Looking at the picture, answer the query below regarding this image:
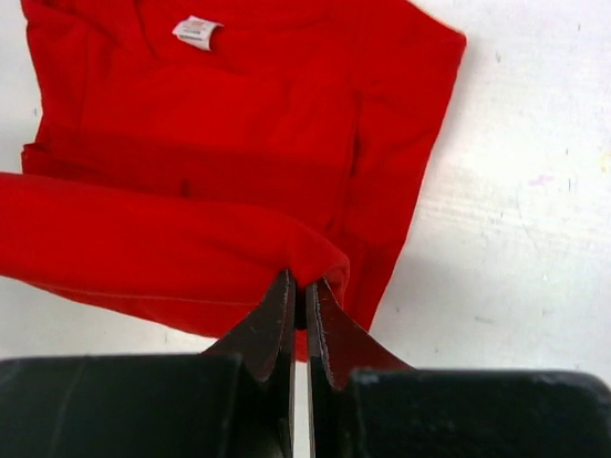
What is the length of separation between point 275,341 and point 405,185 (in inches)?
7.19

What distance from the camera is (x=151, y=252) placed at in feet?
0.533

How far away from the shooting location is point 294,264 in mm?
136

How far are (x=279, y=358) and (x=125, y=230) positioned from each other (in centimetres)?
11.0

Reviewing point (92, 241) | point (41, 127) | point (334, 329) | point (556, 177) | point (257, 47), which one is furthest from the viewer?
point (41, 127)

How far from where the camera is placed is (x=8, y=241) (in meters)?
0.175

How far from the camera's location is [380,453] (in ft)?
0.098

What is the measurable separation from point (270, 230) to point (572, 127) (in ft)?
0.612

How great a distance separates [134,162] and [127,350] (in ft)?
0.432

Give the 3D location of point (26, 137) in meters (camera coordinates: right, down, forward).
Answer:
(-0.214, -0.070, 0.330)

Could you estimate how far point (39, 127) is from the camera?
0.318 metres

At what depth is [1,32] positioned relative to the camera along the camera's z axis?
0.337 m

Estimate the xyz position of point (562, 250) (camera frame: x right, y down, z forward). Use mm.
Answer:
(140, 12, 234)

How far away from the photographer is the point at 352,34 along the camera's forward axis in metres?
0.259

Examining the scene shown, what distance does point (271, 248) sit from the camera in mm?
150

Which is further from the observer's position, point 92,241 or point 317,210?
point 317,210

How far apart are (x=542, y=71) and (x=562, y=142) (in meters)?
0.041

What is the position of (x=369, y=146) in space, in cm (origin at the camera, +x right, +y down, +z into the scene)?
(3.7, -4.8, 25.4)

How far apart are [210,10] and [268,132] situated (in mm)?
92

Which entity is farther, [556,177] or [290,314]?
[556,177]

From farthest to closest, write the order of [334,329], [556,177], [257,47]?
1. [257,47]
2. [556,177]
3. [334,329]

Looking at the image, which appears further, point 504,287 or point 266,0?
point 266,0

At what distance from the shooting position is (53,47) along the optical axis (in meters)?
0.311
